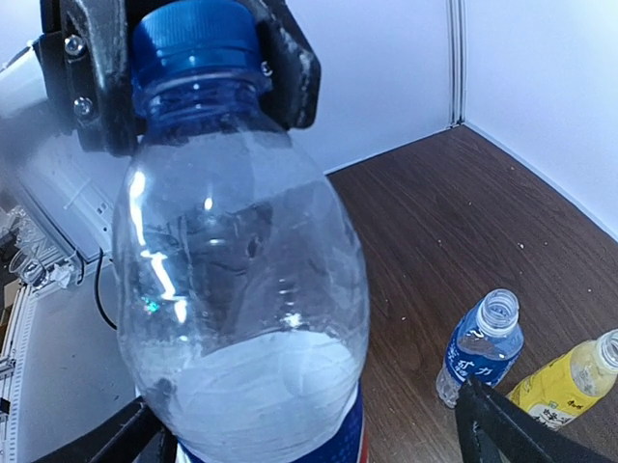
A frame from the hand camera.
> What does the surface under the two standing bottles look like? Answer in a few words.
Dark brown wood grain
> Estimate the distance from the camera to pixel <568, 95>. Reply in plain English.
About 43.3 cm.
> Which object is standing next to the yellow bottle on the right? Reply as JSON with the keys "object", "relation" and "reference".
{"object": "small clear bottle with a blue label", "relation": "next to", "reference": "yellow bottle"}
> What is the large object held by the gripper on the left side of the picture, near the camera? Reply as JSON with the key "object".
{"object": "clear plastic bottle with a blue cap"}
> The blue plastic screw cap at <196, 37>: less than 2.9 cm from camera? Return a boolean.
false
